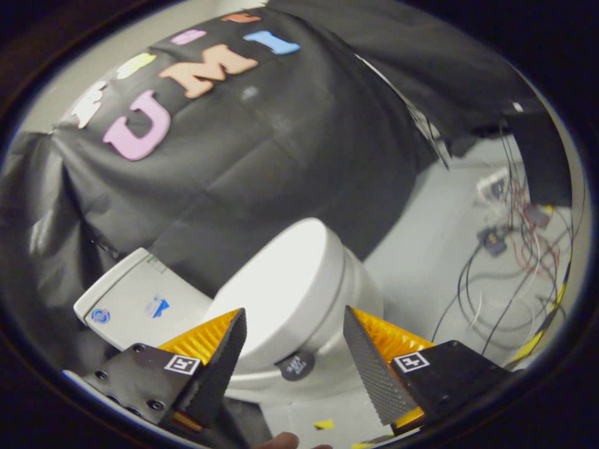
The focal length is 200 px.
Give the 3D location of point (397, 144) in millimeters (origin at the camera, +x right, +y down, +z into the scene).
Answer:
(467, -443, 835)

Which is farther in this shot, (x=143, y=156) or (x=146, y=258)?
(x=143, y=156)

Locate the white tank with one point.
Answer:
[143,300]

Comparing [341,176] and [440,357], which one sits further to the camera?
[341,176]

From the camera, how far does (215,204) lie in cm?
67.9

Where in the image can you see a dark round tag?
(294, 366)

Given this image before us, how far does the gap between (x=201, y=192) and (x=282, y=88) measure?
0.554 metres

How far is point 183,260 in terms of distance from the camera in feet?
2.265

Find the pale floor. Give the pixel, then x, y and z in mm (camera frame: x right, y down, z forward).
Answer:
(424, 261), at (482, 158, 670)

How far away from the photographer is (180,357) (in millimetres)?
58

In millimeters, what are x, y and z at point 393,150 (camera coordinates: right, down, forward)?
(437, -401, 829)

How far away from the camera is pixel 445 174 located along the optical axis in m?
0.959

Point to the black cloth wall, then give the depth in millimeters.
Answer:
(268, 163), 689 millimeters

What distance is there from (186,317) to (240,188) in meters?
0.503

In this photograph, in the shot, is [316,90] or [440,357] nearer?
[440,357]

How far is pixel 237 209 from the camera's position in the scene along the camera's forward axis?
2.296 feet

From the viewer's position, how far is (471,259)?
1.661 feet

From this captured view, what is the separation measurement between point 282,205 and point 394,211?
1.723 ft

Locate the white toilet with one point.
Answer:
(356, 294)

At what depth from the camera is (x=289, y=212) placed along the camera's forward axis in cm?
74.5

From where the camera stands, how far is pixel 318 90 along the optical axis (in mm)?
658

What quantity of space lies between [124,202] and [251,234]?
0.559 meters
